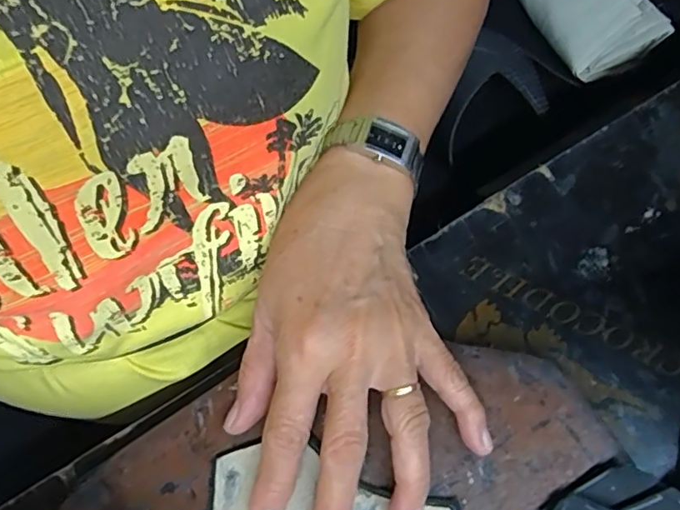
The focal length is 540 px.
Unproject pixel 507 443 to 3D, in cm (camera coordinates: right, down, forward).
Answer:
(7.9, 8.9, 25.1)

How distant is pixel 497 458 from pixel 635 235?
15.0 cm

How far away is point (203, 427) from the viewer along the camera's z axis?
0.910 feet

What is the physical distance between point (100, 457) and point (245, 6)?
0.236 metres

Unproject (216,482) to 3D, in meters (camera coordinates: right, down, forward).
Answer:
(-0.056, 0.105, 0.262)

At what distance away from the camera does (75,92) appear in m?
0.197

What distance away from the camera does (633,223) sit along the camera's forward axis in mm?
298

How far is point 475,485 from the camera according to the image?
9.74 inches

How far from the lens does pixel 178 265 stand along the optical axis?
0.270 meters

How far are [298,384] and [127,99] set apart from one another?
131mm

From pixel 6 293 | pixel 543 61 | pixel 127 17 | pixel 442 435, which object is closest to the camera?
pixel 127 17

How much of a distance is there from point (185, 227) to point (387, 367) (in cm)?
11.0

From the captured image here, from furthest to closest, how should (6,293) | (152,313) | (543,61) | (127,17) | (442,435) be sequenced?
(543,61)
(152,313)
(442,435)
(6,293)
(127,17)

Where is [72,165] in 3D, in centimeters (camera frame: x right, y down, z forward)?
(-9.5, -3.2, 20.6)

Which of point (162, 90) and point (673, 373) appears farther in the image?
point (673, 373)

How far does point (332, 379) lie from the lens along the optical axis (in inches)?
9.30

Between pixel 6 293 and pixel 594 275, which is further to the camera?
pixel 594 275

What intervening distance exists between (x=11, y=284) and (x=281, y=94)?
0.128 meters

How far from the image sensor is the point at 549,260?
0.981 feet

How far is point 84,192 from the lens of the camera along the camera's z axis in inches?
8.46

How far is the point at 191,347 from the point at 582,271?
0.228 meters

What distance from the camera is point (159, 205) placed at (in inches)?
9.11

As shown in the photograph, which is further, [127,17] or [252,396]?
[252,396]
